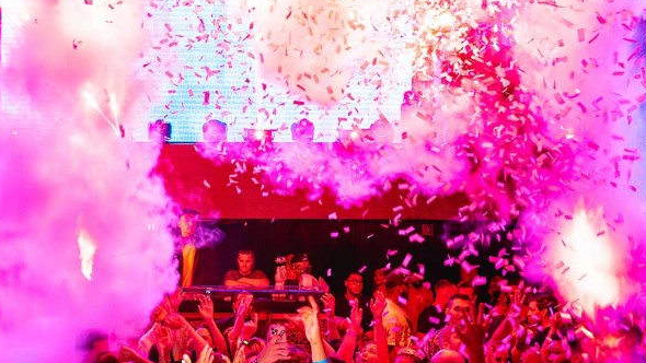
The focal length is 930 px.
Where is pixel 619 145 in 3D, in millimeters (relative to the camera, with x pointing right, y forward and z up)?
(2574, 8453, 310)

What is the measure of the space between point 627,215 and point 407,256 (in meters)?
1.99

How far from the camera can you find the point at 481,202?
8.90 metres

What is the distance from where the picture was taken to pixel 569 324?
6.77 m

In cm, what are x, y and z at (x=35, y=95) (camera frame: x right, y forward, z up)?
(-265, 838, 79)

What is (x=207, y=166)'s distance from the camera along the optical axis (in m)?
8.73

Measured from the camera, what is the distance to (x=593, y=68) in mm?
8324

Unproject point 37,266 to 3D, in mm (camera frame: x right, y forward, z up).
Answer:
(-2608, 8289, -777)

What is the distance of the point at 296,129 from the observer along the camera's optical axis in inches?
320

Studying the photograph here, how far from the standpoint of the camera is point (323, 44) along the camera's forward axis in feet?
26.2

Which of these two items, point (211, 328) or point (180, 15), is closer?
point (211, 328)

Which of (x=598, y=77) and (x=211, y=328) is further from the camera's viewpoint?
(x=598, y=77)

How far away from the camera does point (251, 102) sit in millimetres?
8140

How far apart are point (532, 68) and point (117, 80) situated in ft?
12.0

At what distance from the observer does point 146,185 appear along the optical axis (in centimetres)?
858

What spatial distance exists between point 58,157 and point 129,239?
3.29ft

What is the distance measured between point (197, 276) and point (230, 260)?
392mm

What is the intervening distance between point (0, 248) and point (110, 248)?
112 cm

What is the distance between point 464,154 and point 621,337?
3715 mm

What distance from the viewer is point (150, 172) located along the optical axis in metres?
8.59
